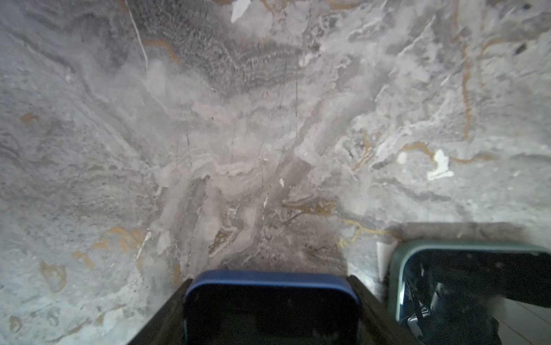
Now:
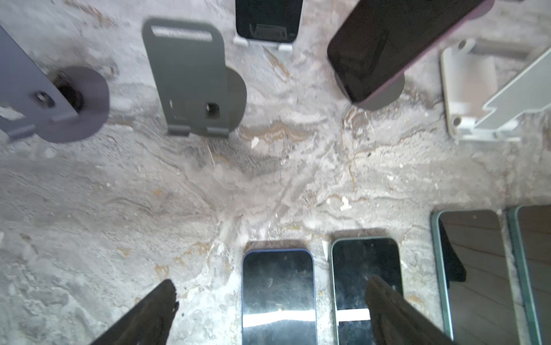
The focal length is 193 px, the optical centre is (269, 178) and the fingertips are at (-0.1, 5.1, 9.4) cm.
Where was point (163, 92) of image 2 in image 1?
out of view
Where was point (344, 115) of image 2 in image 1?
out of view
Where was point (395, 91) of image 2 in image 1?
out of view
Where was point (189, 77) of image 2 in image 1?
out of view
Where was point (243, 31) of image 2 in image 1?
out of view
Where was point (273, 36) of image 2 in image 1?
out of view
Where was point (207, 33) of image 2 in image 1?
out of view
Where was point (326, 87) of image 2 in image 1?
out of view
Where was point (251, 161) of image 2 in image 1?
[231, 54]
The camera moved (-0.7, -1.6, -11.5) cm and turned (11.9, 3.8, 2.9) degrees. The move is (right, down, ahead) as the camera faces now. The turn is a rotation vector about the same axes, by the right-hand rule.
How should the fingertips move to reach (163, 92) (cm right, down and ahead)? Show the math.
In image 1: out of view, so can't triangulate
Depth by eye ~ 16.2 cm
Right of the camera ~ -8.9 cm
Down from the camera ~ -6.8 cm
Offset = (right, down, depth) - fingertips = (-8.9, -6.8, 16.2) - (-0.1, 5.1, 9.4) = (-8.8, -11.9, 6.8) cm
Would closing now pinch that exact spot? no
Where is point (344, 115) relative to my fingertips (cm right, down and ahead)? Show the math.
In image 1: out of view, so can't triangulate
Depth by eye ~ 22.7 cm
Right of the camera ~ 8.8 cm
Down from the camera ~ -6.9 cm
Offset = (right, down, depth) - fingertips = (8.8, -6.9, 22.7) - (-0.1, 5.1, 9.4) = (8.9, -12.0, 13.3) cm
Would closing now pinch that exact spot? no
